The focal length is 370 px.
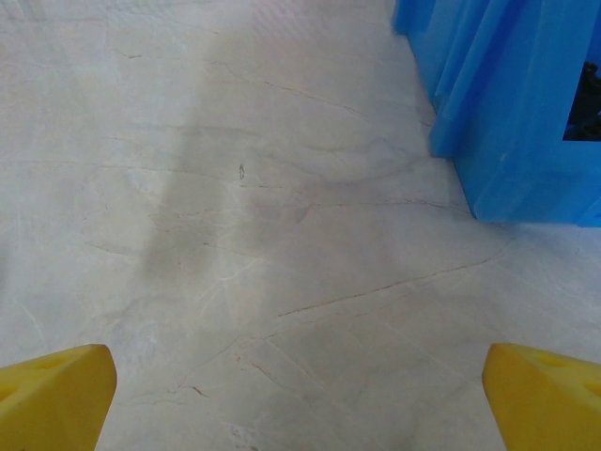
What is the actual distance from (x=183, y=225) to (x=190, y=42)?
16.6 cm

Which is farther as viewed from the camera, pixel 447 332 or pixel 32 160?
pixel 32 160

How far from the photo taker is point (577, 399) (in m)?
0.06

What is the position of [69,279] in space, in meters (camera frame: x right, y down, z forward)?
(-0.096, 0.022, 0.155)

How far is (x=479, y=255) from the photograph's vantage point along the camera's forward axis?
169mm

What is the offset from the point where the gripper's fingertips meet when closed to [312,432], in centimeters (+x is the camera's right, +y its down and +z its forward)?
(0.5, 3.5, 3.2)

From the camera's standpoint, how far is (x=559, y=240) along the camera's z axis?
17.5 centimetres

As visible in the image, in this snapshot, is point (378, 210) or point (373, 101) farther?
point (373, 101)

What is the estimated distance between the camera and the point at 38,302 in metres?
0.15

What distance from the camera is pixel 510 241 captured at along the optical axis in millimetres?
174

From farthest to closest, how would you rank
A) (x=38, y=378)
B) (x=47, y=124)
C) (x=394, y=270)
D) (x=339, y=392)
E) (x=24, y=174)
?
(x=47, y=124), (x=24, y=174), (x=394, y=270), (x=339, y=392), (x=38, y=378)

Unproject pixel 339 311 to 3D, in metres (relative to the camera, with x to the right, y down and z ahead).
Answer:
(0.018, 0.035, 0.151)

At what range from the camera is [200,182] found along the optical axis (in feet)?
0.62

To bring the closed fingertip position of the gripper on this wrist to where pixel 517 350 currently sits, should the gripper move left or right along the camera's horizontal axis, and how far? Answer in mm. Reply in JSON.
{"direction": "right", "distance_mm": 50}

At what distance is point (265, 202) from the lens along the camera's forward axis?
182mm

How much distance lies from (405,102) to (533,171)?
0.12 metres

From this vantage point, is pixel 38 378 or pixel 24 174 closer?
pixel 38 378

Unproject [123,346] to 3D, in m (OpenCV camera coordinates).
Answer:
(-0.065, 0.045, 0.139)

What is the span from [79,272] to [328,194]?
4.67 inches

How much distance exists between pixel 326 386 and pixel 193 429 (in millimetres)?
48

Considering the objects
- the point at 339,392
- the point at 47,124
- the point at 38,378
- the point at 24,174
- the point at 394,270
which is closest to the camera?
the point at 38,378

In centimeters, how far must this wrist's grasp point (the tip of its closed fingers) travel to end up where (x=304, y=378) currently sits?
4.7

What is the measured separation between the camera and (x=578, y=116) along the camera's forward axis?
193 millimetres

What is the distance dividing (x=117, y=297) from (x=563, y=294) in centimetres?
19.0

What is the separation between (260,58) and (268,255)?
0.16 metres

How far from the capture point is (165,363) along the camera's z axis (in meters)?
0.14

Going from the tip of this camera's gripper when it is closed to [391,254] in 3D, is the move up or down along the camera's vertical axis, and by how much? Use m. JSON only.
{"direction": "up", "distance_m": 0.023}
